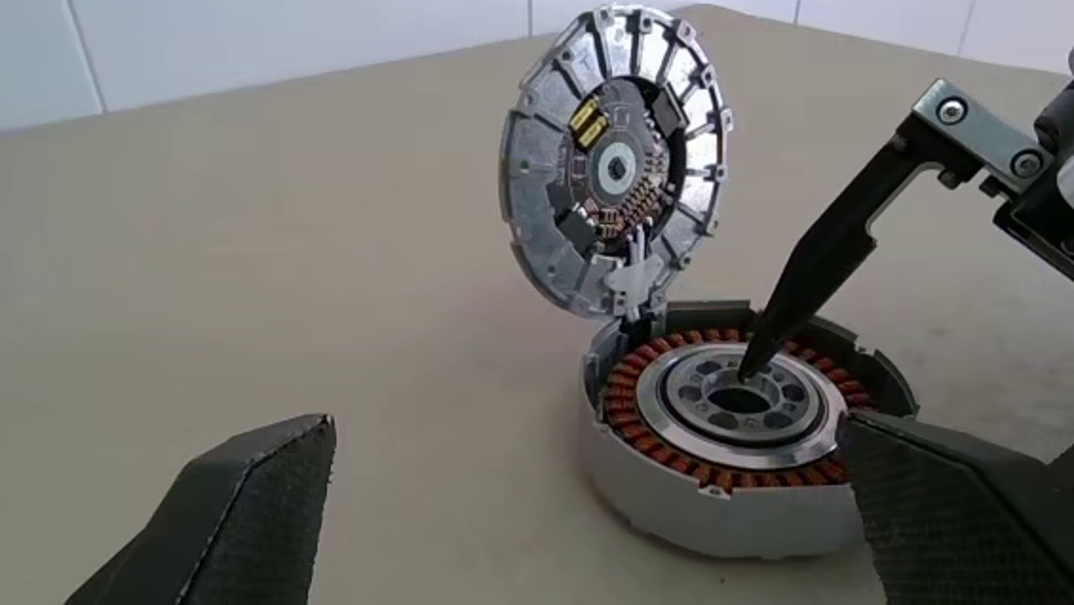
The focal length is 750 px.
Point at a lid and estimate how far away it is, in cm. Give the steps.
Pixel: (618, 124)
Endpoints: (595, 317), (631, 7)
Apparent size = √((631 − 595)² + (317 − 7)²) = 312 px
Actual size ≈ 8.2 cm
Depth = focal length × actual size ÷ apparent size = 750 × 8.2 ÷ 312 = 19.7 cm
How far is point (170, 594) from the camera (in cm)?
6.1
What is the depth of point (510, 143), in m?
0.181
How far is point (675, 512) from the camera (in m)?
0.193
